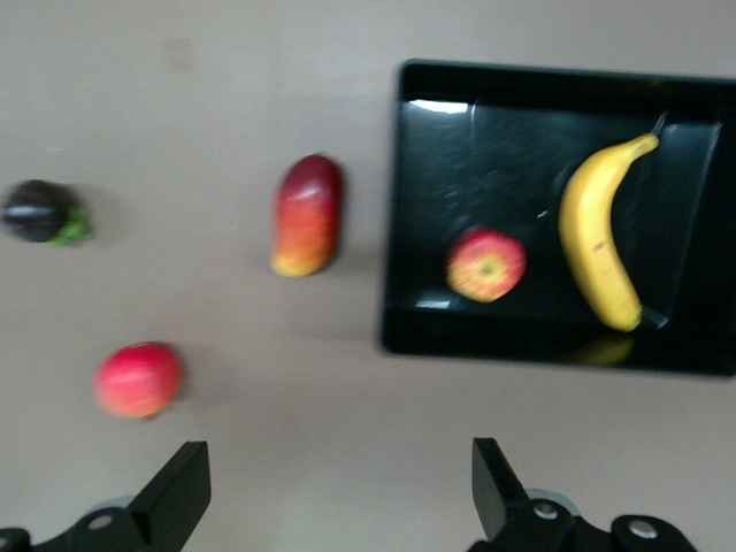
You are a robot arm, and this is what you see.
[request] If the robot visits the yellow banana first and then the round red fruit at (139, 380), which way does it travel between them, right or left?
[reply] Left
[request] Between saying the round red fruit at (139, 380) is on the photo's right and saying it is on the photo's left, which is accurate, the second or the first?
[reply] The second
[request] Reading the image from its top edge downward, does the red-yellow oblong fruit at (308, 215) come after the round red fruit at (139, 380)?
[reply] No
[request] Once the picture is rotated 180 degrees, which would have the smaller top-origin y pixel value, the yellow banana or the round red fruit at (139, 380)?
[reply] The round red fruit
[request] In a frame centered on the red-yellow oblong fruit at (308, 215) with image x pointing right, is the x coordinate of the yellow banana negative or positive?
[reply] Positive
